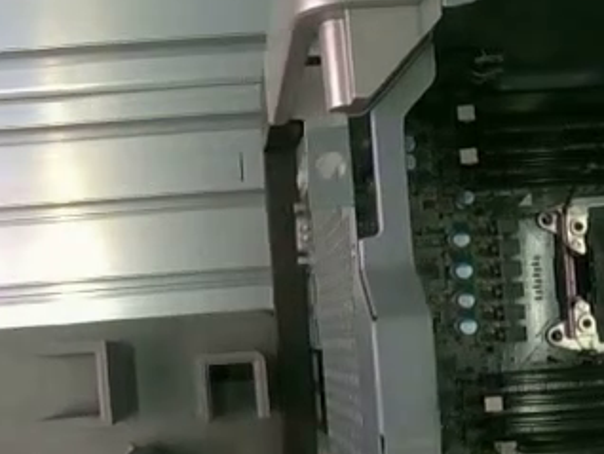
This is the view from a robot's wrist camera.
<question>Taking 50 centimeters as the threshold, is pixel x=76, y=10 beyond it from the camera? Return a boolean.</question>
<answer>false</answer>
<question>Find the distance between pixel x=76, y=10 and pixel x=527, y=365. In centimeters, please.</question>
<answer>28.5 centimeters</answer>
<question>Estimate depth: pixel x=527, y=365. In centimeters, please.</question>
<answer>36.4 centimeters</answer>
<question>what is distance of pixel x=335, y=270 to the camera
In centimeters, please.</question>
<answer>27.2 centimeters</answer>
